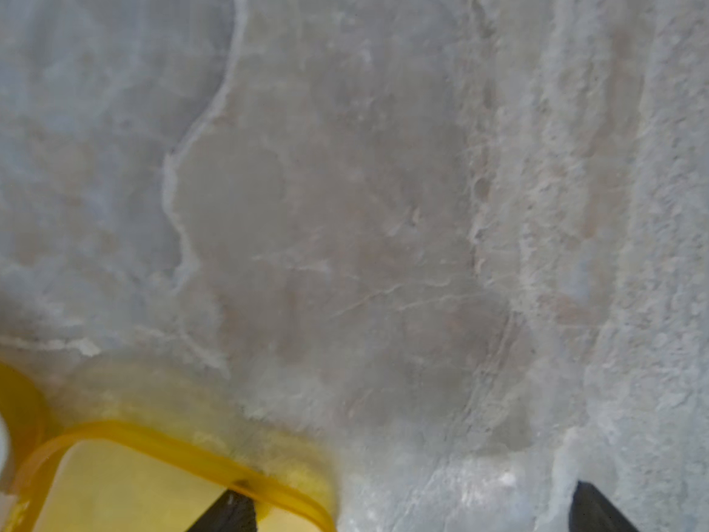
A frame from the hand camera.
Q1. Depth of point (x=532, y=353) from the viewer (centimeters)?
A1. 10

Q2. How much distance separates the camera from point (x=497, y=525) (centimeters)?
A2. 11

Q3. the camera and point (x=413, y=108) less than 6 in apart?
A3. Yes

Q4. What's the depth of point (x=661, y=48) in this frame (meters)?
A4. 0.09

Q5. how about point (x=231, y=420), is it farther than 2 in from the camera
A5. Yes

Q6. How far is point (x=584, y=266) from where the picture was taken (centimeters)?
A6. 10

